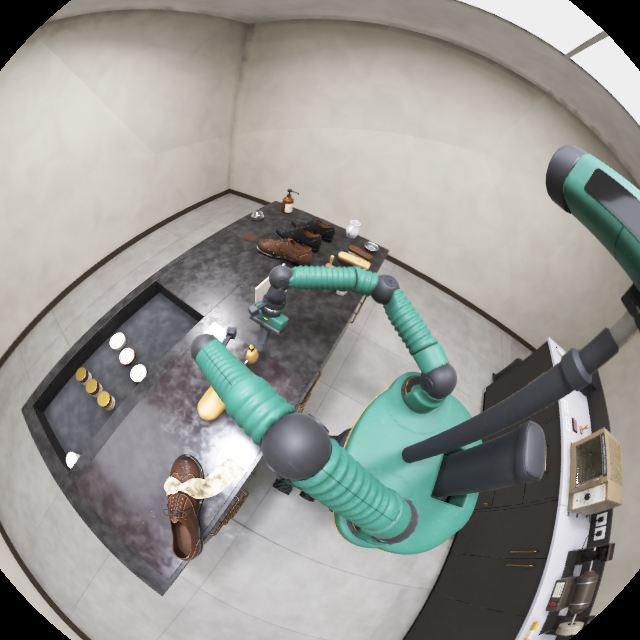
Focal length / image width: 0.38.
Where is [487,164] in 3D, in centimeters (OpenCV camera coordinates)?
(171.0, -158.8, 172.2)

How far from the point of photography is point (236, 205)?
10.714 feet

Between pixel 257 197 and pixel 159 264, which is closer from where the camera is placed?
pixel 159 264

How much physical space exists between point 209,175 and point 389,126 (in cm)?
254.6

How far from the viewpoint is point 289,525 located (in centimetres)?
113.7

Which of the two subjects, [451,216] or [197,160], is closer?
[451,216]

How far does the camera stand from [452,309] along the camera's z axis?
2.772 metres

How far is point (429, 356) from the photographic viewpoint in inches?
23.62

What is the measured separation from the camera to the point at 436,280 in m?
2.928

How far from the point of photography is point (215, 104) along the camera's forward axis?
6.921ft

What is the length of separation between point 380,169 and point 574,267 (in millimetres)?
2659

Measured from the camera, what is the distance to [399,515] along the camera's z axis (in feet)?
1.008

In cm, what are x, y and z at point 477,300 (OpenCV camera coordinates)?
(209.1, -25.9, 277.6)

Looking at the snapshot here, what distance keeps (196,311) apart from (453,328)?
2644mm

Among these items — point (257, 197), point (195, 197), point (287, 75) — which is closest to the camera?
point (287, 75)

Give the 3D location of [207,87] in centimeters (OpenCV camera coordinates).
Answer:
(-139.5, -288.2, 180.9)

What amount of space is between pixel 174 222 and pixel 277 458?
3.501 meters

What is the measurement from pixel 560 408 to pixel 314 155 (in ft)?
11.369

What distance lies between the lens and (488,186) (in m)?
1.867

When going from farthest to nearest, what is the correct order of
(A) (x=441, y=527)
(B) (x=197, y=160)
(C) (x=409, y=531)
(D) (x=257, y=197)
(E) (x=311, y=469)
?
(D) (x=257, y=197)
(B) (x=197, y=160)
(A) (x=441, y=527)
(C) (x=409, y=531)
(E) (x=311, y=469)

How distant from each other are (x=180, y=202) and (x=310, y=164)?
6.044 ft

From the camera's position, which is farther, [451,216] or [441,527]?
[451,216]

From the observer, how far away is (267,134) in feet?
8.442
